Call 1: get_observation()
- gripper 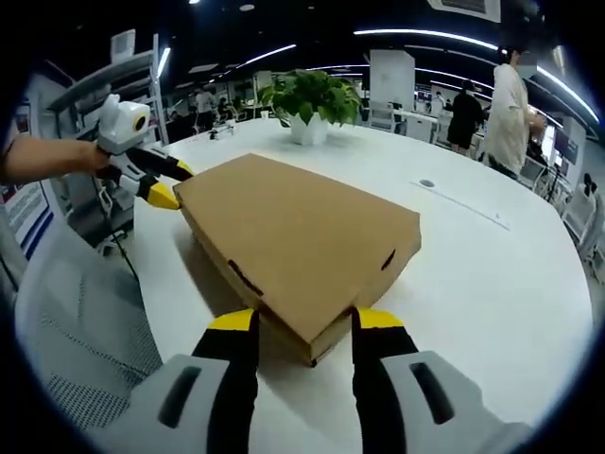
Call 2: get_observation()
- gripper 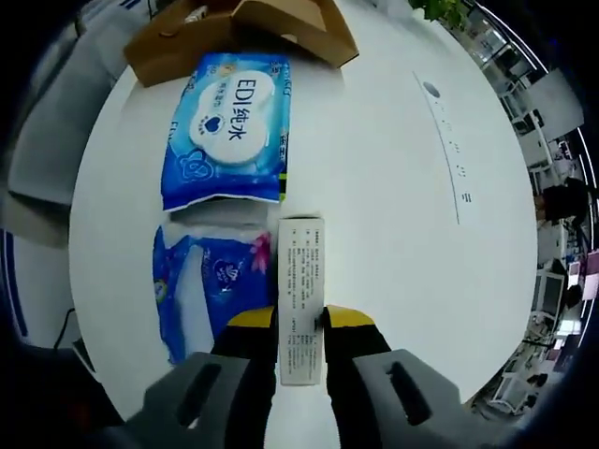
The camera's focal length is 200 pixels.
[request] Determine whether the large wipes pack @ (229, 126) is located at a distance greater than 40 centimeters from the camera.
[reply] Nope.
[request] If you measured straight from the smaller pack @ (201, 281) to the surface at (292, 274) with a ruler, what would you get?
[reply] Approximately 5.7 centimeters.
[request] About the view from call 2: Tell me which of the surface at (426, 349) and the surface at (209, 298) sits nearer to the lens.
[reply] The surface at (209, 298).
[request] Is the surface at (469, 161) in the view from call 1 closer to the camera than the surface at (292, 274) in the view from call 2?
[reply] Nope.
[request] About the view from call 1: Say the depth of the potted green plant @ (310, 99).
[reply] Approximately 56.4 centimeters.
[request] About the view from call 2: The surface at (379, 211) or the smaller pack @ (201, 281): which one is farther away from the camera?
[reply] The surface at (379, 211).
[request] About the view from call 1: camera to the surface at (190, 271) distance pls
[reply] Approximately 24.1 centimeters.
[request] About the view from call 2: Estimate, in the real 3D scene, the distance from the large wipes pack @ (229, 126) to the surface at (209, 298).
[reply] Approximately 13.4 centimeters.
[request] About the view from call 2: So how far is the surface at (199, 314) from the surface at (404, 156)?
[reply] Approximately 25.7 centimeters.
